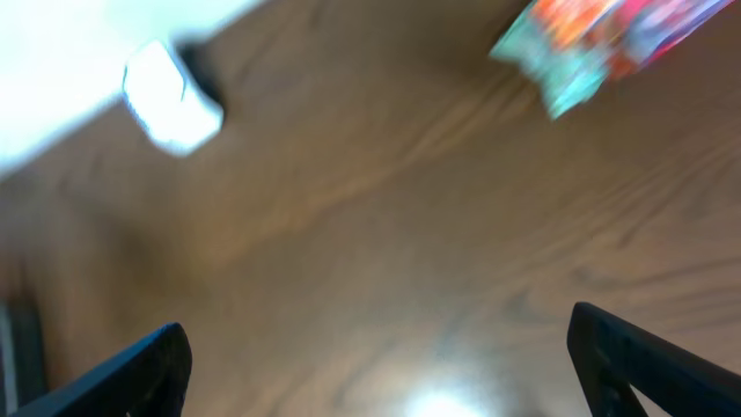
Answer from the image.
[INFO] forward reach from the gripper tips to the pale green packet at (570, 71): 35 centimeters.
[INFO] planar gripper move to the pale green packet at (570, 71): Right: 21 centimeters, up: 4 centimeters.
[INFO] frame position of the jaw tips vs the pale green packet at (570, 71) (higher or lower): Lower.
